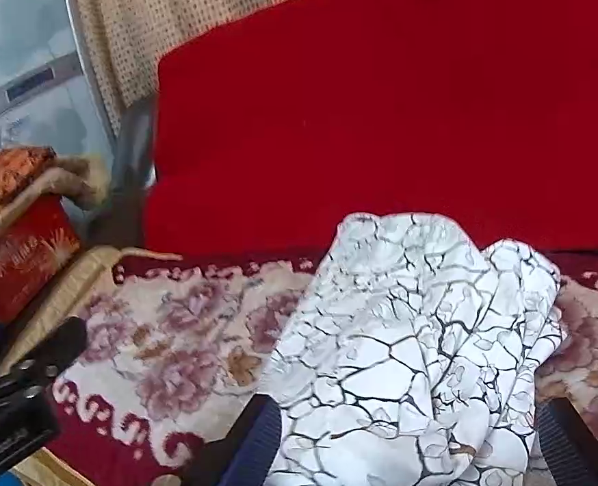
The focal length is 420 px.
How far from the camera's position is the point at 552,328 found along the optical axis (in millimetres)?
311

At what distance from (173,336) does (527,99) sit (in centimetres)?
65.5

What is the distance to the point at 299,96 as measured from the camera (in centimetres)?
79.0

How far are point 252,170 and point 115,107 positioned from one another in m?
0.92

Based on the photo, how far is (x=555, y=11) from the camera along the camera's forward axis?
51.6 cm

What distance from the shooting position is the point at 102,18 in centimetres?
124.7

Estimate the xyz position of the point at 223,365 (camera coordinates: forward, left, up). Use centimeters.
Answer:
(51.5, 10.1, -15.1)

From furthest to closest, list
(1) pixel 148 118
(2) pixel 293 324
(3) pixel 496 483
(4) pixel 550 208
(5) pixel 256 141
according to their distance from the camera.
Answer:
(1) pixel 148 118 > (5) pixel 256 141 > (4) pixel 550 208 > (2) pixel 293 324 > (3) pixel 496 483

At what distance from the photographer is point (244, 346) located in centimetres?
53.3

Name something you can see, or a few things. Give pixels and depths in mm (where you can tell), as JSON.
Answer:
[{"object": "silver fridge", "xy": [7, 22]}, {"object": "big red back cushion", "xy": [466, 98], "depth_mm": 612}, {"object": "red box", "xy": [28, 255]}]

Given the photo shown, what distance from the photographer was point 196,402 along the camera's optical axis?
0.47m

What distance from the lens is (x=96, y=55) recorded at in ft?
4.32

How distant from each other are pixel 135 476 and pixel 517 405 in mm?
422

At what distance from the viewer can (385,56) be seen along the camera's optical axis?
690 mm

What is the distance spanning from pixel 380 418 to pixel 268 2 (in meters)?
1.09

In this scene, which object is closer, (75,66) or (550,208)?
(550,208)

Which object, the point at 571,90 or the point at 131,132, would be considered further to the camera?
the point at 131,132

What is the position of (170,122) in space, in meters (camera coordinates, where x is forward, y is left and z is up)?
(1.013, 0.337, 0.303)
